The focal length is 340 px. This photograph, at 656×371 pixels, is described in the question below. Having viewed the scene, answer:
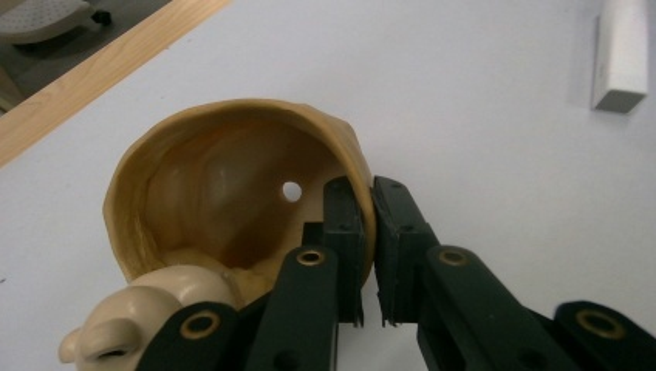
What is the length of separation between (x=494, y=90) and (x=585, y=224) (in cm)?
9.9

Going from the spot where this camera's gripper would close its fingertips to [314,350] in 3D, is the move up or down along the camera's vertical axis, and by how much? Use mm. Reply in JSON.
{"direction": "down", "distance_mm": 17}

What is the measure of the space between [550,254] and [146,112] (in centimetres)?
28.8

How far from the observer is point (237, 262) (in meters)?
0.161

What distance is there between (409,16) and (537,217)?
0.594 feet

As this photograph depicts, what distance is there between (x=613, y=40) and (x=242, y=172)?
0.752 feet

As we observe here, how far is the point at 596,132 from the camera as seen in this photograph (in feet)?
0.641

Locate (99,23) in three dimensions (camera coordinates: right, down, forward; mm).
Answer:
(-973, -690, 1417)

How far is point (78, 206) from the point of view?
0.758ft

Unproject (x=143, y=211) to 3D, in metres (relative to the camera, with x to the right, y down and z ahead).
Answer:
(-0.068, 0.009, 0.122)

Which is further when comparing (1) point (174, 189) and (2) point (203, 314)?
(1) point (174, 189)

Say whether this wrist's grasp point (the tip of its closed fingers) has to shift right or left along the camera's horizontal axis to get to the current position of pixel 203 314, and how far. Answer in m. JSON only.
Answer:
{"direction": "left", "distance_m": 0.032}

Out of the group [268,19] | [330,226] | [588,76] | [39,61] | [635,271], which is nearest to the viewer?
[330,226]

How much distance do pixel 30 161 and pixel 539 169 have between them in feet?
1.174

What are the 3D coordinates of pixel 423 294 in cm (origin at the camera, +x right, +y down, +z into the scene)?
(2.2, 2.5, 7.8)

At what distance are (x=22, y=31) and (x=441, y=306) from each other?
1.851m

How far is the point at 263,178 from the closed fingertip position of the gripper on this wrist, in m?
0.058

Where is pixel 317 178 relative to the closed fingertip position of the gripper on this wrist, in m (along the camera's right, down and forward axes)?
(-0.014, -0.011, 0.043)

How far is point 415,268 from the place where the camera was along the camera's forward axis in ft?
0.260

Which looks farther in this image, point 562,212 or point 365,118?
point 365,118

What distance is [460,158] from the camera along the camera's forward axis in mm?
201

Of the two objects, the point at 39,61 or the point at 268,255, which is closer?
the point at 268,255

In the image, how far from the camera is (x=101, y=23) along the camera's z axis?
4.633ft

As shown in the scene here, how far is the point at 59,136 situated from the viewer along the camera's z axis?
0.266 meters

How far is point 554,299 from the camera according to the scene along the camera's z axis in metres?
0.159

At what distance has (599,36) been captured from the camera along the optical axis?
0.217 meters

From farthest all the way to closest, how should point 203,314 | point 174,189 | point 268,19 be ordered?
point 268,19, point 174,189, point 203,314
